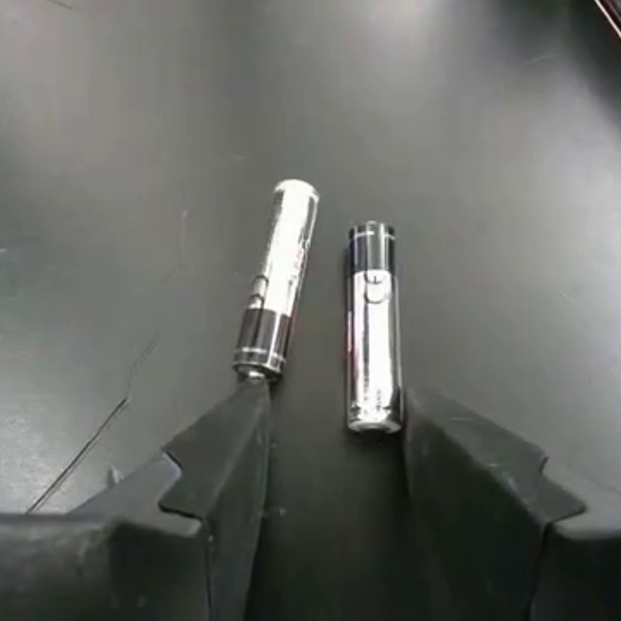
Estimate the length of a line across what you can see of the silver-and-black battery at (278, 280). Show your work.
True size ≈ 1.0 cm
Endpoints: (257, 275), (300, 286)
Apparent size = sqrt((300 - 257)^2 + (286 - 275)^2) = 44 px
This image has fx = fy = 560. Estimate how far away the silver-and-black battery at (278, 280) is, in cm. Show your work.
Distance from the camera = focal length * true size / apparent size = 560 * 1.0 / 44 = 12.7 cm
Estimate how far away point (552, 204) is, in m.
0.146
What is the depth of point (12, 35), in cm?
15.8
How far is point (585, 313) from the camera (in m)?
0.133
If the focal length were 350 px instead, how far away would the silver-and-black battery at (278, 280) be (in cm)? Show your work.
Distance from the camera = focal length * true size / apparent size = 350 * 1.0 / 44 = 8.0 cm
